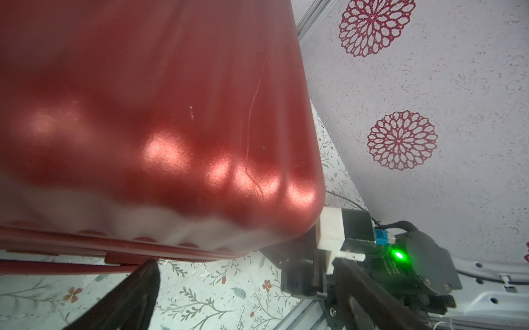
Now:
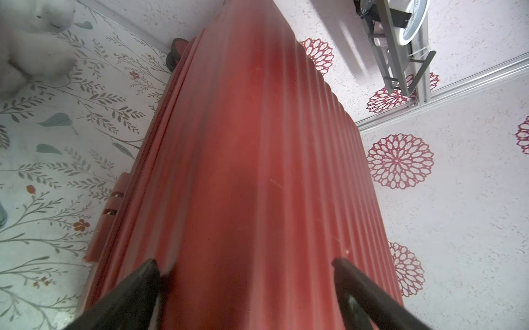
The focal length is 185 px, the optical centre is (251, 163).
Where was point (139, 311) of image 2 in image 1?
on the gripper
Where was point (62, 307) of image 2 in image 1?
out of view
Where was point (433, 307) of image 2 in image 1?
[450, 162]
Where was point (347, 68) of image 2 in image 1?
out of view
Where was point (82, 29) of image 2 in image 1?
out of view
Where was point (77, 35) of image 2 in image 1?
out of view
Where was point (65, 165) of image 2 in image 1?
out of view
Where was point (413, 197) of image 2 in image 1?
[398, 51]
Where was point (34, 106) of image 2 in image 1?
out of view
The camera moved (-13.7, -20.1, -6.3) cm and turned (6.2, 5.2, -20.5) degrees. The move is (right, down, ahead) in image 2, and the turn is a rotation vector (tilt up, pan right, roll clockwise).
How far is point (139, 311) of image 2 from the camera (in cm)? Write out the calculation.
Same point in image 1: it moves with the camera, so can't triangulate
Depth by eye ≈ 7.8 cm
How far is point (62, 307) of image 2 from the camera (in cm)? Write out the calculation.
Same point in image 1: out of view, so can't triangulate
Depth by eye ≈ 20.0 cm
